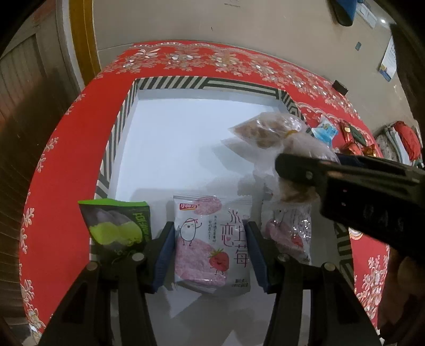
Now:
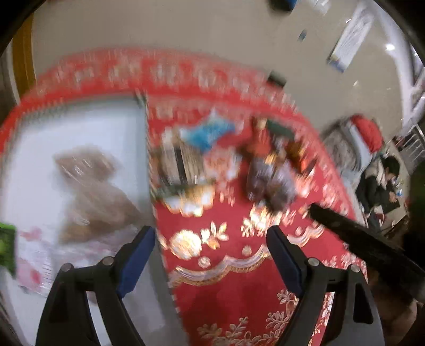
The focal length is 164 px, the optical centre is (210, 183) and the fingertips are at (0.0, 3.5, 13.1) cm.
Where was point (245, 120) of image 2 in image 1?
[336, 123]
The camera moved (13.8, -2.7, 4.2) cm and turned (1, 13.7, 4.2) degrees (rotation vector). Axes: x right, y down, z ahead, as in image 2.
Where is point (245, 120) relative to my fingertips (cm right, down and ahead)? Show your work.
In image 1: (336, 123)
Lens distortion: too large to triangulate
Depth by eye ~ 29.9 cm
Right of the camera ~ 7.0 cm
Down from the camera ~ -12.3 cm
From the fingertips = (right, down, depth) - fingertips = (7.0, -12.3, 29.9) - (0.0, 3.5, 13.1) = (7.0, -15.8, 16.8) cm
Between the fingers? no
